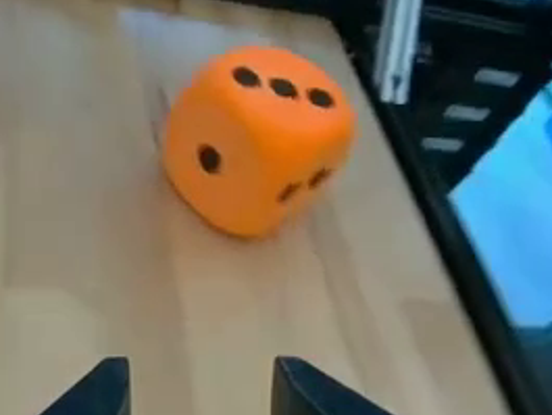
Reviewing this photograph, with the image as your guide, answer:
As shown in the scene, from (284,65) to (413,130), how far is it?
19.2cm

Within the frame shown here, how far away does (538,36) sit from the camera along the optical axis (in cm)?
70.5

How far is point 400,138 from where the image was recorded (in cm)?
54.6

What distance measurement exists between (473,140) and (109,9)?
1.374 feet

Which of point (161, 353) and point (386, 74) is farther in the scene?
point (386, 74)

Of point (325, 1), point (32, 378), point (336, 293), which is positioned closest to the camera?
point (32, 378)

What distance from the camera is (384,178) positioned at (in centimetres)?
52.4

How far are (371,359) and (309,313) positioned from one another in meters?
0.043

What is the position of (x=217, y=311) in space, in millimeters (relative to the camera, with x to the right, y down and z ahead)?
(-33, 58, 374)

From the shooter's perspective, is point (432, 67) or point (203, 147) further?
point (432, 67)

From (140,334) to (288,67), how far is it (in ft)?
0.555

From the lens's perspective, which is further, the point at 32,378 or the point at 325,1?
the point at 325,1

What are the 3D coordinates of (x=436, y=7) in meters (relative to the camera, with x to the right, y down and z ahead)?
(0.138, -0.178, 0.669)

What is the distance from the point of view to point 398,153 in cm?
54.4

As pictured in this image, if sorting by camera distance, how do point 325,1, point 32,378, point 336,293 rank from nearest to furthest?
point 32,378 → point 336,293 → point 325,1

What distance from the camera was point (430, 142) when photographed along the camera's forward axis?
758 mm

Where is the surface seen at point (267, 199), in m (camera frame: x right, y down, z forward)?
(-0.006, -0.004, 0.380)

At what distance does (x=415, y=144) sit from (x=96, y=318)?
29.9 centimetres

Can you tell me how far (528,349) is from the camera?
0.429m

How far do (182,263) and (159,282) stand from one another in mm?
21

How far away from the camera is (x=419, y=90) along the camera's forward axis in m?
0.706

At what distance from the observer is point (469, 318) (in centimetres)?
45.4

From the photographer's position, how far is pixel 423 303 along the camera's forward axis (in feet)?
1.479
